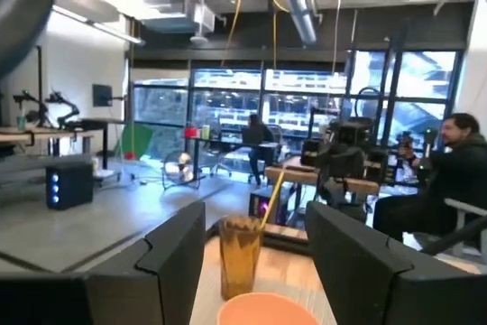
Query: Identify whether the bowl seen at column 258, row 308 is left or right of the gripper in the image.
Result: Right.
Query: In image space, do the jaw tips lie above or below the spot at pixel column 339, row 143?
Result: Below.
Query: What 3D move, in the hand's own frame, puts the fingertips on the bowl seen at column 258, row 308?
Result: 33mm right, 326mm down, 269mm forward.
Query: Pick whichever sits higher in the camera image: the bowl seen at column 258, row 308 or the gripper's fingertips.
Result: The gripper's fingertips.
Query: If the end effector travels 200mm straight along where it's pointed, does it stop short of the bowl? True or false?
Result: True.
